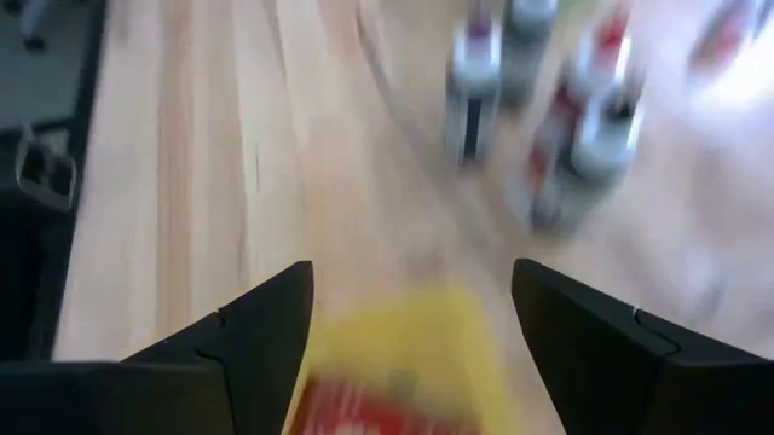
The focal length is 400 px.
Operator: Compute the lateral displacement of the red packet at [387, 405] from the center of the fingertips. Give it in millimeters. No need to be exact. Positive means right.
Robot: -9
Operator: How far in front of the end effector tip, along its axis, is the red packet at [387, 405]? Give it in millimeters. No need to be exact.
Robot: 84
Operator: Does the robot need to move its hand up or down, as its camera sees things, to point at the red packet at [387, 405]?
Robot: down
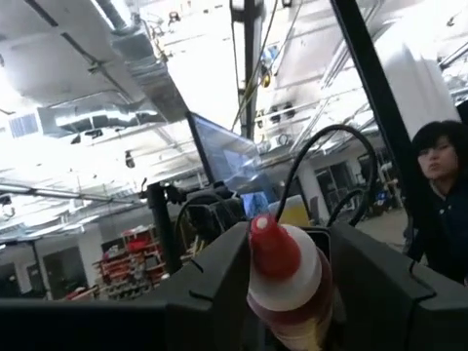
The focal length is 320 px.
Operator: Compute the lateral displacement of the white cap at [307, 269] from the center of the fingertips. Give it in millimeters. No need to be exact. Positive means right.
Robot: 4
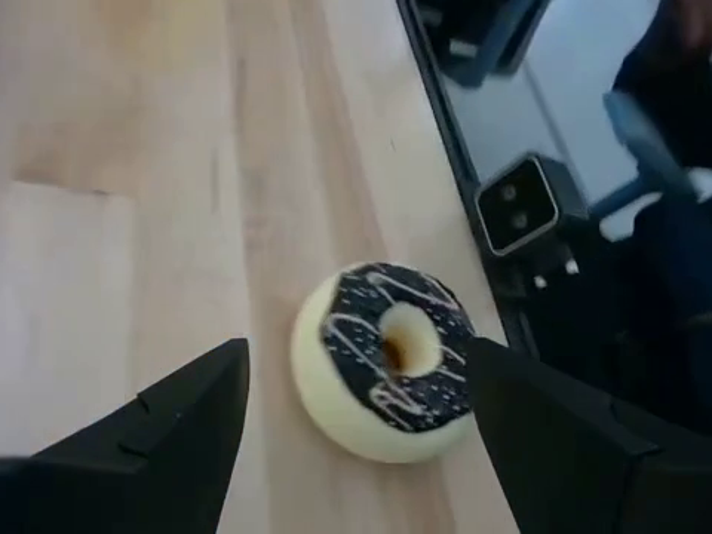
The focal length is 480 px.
Operator: Compute the lateral displacement of the chocolate-iced doughnut at [387, 361] from the center of the fingertips. Give it in millimeters. No need to be exact. Positive means right.
Robot: 16
